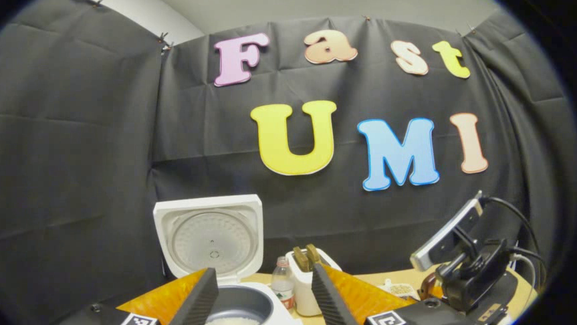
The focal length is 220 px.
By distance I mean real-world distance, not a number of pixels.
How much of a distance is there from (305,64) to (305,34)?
24.4cm

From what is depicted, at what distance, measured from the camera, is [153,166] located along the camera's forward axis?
0.91m

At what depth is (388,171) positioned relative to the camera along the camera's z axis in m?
0.82

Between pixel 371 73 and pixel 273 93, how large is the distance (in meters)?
0.48

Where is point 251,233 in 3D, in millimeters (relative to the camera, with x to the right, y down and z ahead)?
(-89, 202, 500)

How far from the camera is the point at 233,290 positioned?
44.8cm

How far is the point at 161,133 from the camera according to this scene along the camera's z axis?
93.2 cm

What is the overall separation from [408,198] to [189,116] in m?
1.09

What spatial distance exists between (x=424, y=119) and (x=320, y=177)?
56.9 centimetres

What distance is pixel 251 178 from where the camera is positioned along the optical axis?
2.925 ft

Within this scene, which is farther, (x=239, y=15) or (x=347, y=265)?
(x=239, y=15)

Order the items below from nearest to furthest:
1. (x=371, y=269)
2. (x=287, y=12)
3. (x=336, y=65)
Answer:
(x=371, y=269)
(x=336, y=65)
(x=287, y=12)

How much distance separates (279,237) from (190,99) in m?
0.86

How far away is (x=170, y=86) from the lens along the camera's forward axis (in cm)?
96.7

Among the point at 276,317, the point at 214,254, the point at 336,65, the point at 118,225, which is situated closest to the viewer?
the point at 276,317

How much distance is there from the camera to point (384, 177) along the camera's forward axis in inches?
31.91

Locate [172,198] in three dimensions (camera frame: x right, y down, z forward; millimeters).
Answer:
(-551, 192, 899)

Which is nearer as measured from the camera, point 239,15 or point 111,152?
point 111,152

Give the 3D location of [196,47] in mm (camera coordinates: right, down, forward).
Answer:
(-514, -792, 1009)

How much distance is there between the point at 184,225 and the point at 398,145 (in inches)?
32.91

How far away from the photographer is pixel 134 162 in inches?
30.69

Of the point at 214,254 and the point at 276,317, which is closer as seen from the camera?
the point at 276,317

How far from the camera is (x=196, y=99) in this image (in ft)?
3.12
